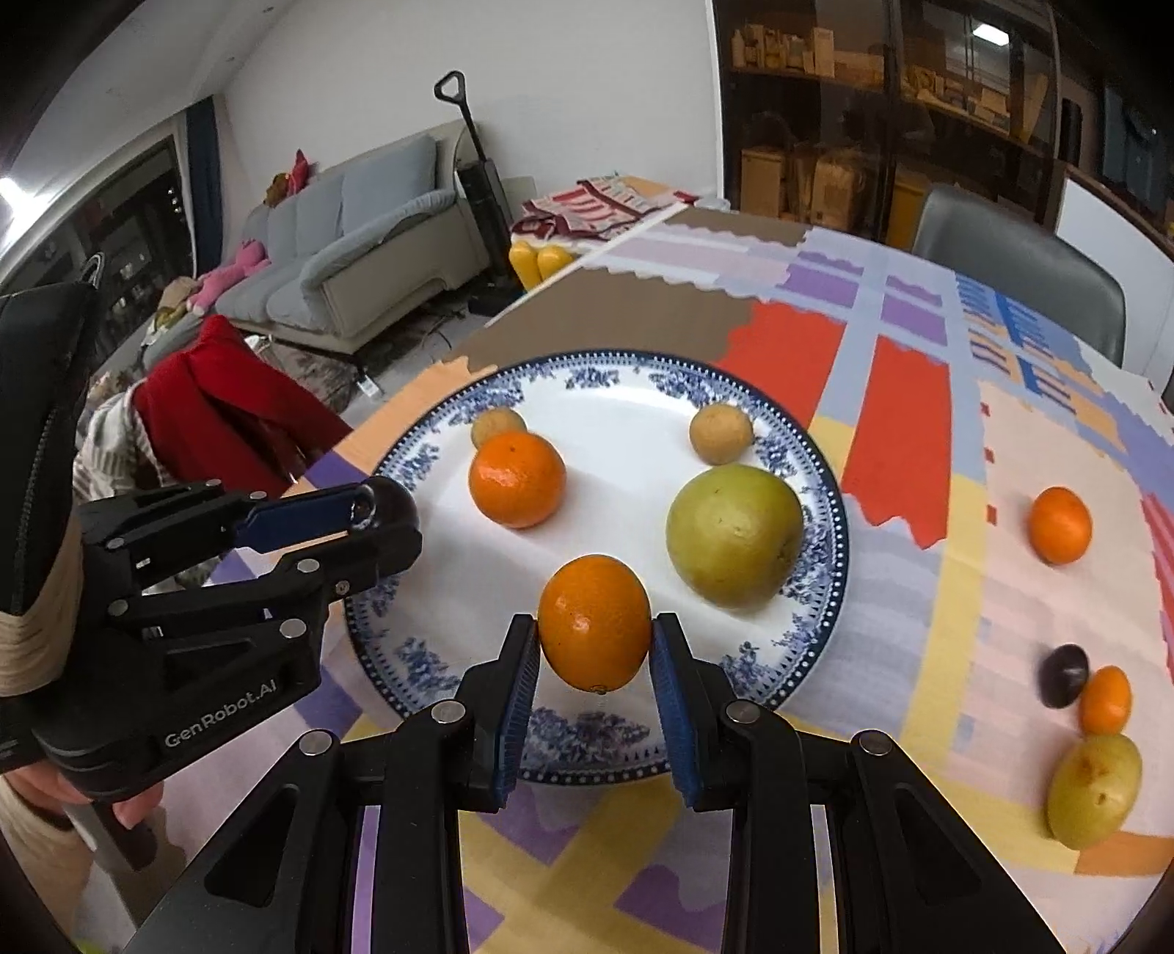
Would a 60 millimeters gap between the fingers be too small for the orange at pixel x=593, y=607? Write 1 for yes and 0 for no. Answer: 0
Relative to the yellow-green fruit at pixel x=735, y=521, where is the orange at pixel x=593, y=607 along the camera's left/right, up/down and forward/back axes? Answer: 43 millimeters to the left, 20 millimeters down and 24 millimeters back.
